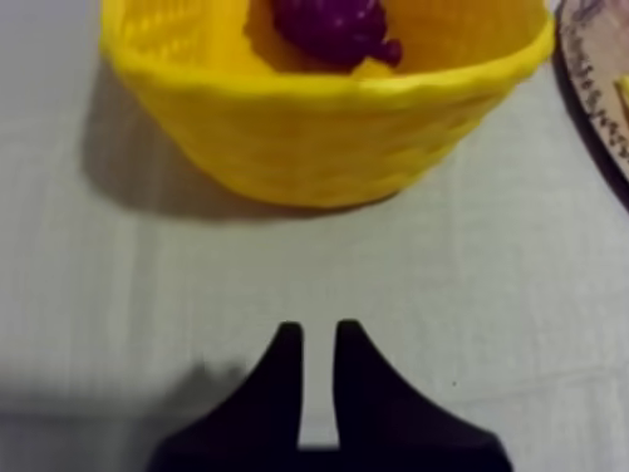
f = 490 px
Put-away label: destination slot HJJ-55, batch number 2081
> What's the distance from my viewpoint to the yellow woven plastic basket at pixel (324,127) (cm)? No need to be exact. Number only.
17
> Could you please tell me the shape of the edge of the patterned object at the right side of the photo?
Its visible edge is curved.
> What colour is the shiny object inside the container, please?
Dark purple
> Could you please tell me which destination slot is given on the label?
Slot HJJ-55
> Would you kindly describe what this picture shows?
A yellow woven-look basket with a shiny purple object inside sits on a pale cloth-like surface, with dark gripper fingers at the bottom and part of a patterned, curved-edged item at the right.
